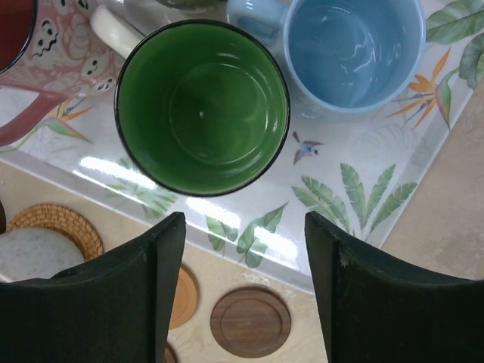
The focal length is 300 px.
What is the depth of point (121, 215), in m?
0.309
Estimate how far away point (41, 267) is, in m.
0.247
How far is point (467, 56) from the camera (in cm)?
26.6
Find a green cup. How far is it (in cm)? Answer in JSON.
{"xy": [200, 106], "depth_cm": 26.6}
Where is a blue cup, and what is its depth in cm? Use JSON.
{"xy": [352, 49], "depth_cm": 25.9}
